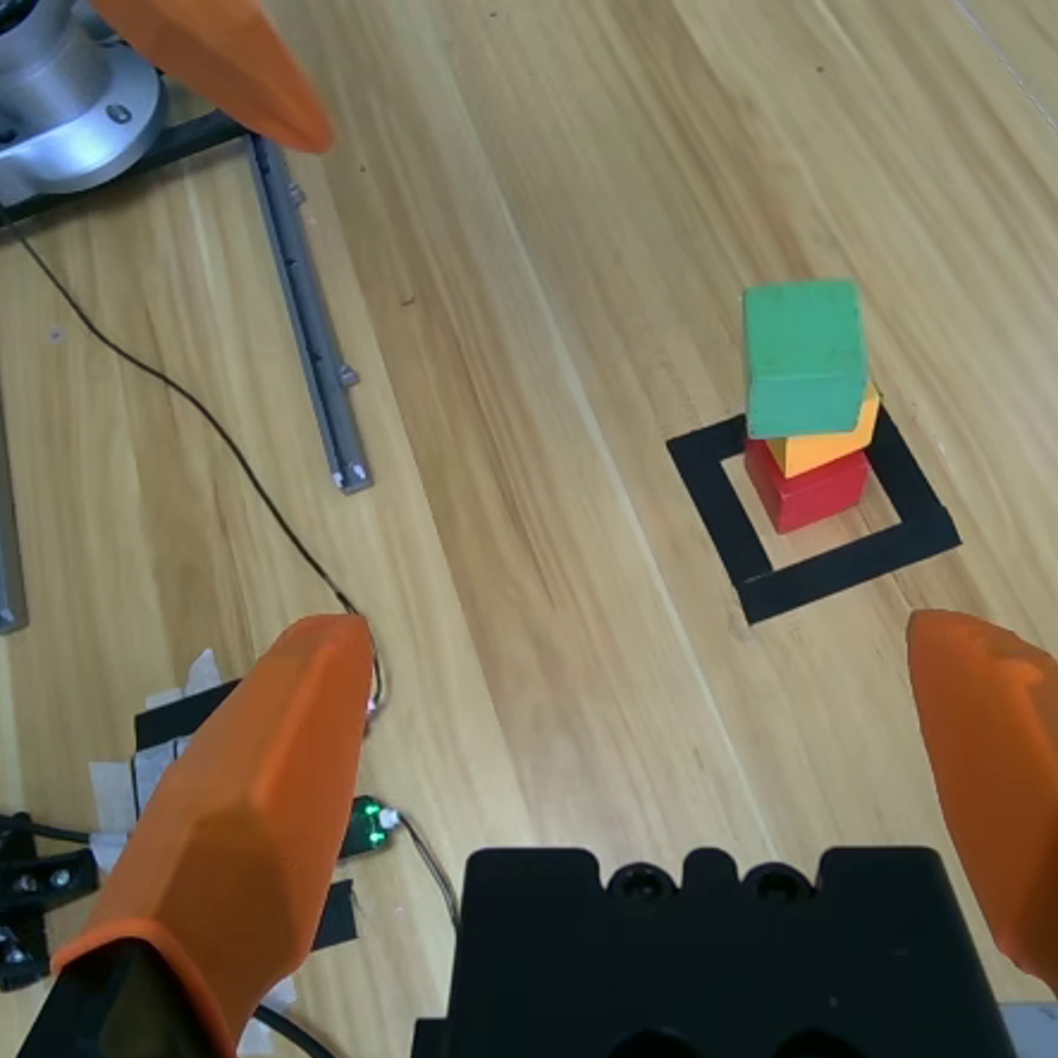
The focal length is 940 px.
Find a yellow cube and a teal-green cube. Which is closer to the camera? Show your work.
Yellow cube: at (798, 454), depth ≈ 37.1 cm
Teal-green cube: at (808, 364), depth ≈ 32.2 cm
Compare the depths: 32.2 < 37.1
Closer: teal-green cube
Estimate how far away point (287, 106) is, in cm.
21.4
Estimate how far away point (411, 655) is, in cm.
43.3
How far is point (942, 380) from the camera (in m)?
0.446
